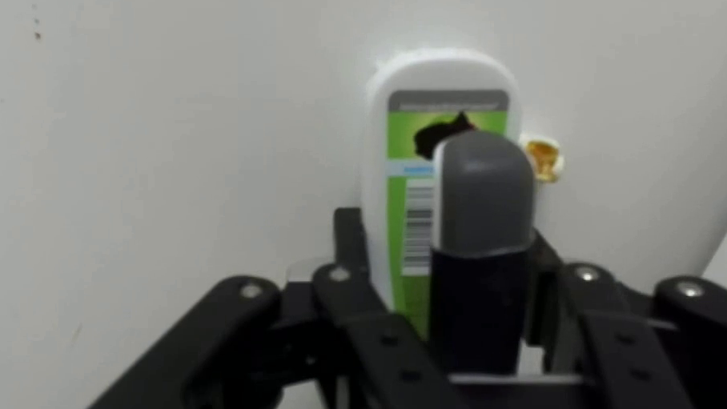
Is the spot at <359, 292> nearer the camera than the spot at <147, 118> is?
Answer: Yes.
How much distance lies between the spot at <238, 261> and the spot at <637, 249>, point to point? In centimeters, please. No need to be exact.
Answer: Taking depth into account, the spot at <238, 261> and the spot at <637, 249> are 13 cm apart.
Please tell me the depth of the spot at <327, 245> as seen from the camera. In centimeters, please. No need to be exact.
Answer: The camera sees the spot at <327, 245> at a depth of 18 cm.
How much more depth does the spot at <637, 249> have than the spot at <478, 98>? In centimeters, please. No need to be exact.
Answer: Depth-wise, the spot at <637, 249> exceeds the spot at <478, 98> by 5 cm.
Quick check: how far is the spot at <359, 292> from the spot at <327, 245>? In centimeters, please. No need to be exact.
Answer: Measured in 3D, the distance from the spot at <359, 292> to the spot at <327, 245> is 6 cm.
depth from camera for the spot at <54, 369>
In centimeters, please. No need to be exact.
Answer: Along the camera's viewing axis, the spot at <54, 369> is 19 cm out.
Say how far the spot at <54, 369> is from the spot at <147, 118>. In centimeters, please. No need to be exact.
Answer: The distance from the spot at <54, 369> to the spot at <147, 118> is 9 cm.
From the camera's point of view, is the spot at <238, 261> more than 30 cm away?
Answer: No.
